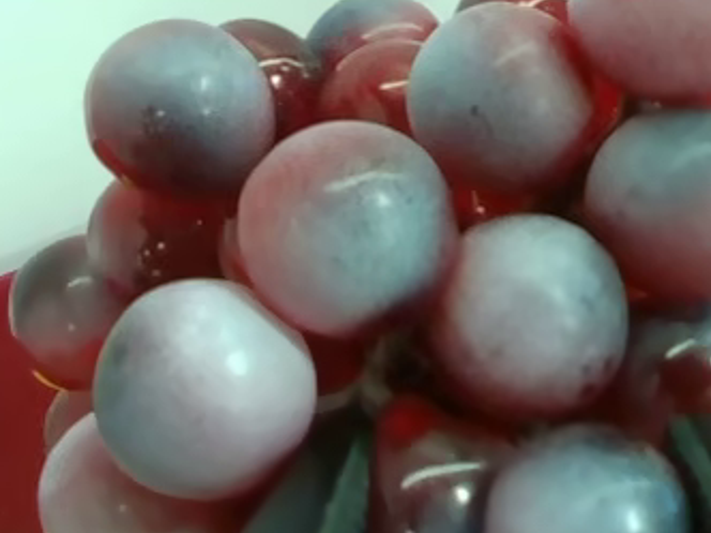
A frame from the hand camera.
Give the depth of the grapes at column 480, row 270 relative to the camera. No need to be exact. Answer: Its depth is about 0.11 m.
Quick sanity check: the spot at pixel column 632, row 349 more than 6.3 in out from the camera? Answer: Nope.
